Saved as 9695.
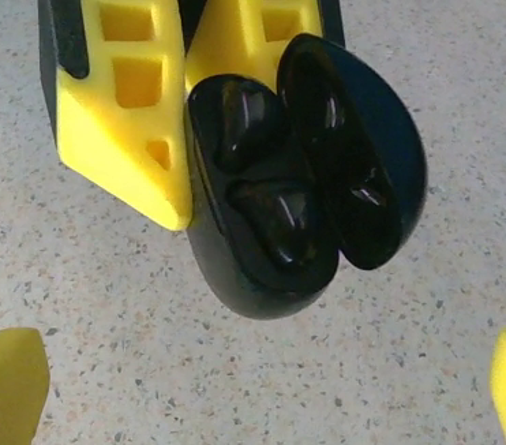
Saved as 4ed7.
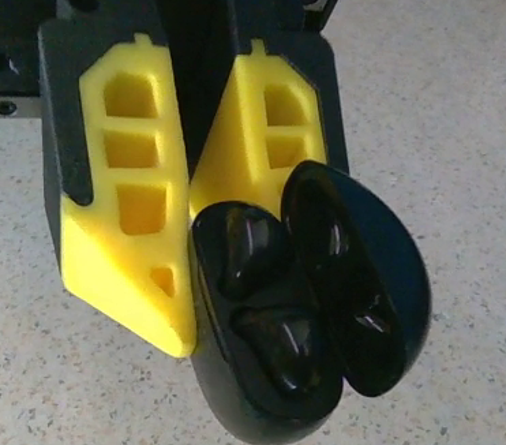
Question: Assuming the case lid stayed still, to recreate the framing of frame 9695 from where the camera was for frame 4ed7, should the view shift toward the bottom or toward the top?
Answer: toward the bottom

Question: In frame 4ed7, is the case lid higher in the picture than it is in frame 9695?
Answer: no

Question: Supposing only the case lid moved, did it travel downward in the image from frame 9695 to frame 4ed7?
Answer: yes

